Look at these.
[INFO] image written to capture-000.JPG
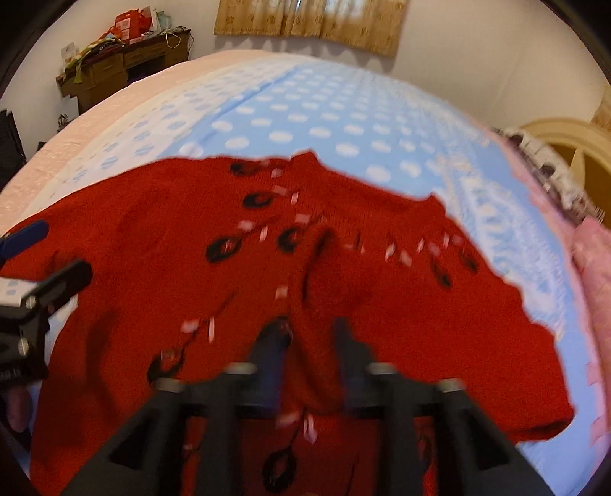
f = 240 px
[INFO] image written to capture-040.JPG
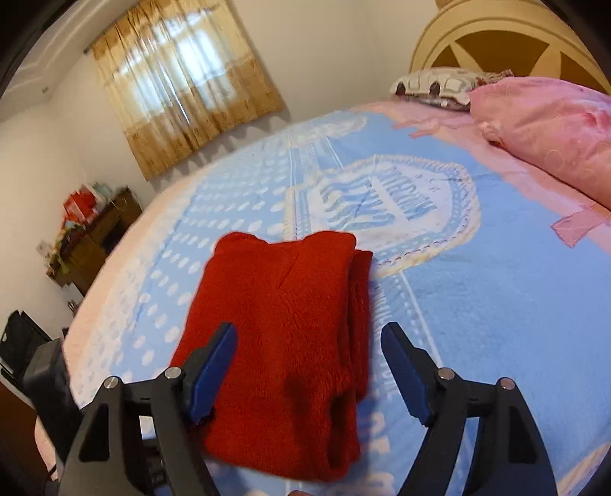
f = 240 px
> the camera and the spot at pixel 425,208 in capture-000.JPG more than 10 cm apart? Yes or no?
yes
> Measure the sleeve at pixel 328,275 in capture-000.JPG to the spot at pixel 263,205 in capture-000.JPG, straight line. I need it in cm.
8.5
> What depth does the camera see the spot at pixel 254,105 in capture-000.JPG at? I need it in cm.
32.9
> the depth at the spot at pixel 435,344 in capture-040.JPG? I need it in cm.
15.5
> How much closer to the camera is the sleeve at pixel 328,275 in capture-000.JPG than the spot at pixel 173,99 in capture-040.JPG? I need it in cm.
127.2
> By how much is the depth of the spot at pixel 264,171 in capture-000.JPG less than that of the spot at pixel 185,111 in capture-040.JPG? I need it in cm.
131.7
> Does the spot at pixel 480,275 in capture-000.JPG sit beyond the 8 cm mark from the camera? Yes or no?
yes
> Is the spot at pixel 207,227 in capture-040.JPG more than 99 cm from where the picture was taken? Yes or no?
no
